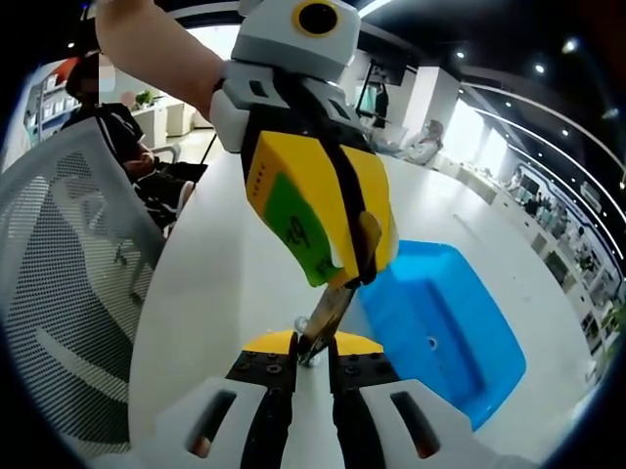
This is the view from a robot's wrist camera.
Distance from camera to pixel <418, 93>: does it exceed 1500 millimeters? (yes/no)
yes
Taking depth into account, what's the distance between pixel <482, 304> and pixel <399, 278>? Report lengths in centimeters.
9.4 centimeters
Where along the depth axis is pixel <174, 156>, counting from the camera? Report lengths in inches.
32.4 inches
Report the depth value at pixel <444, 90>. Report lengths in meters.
2.647 meters
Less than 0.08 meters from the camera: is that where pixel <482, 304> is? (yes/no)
no
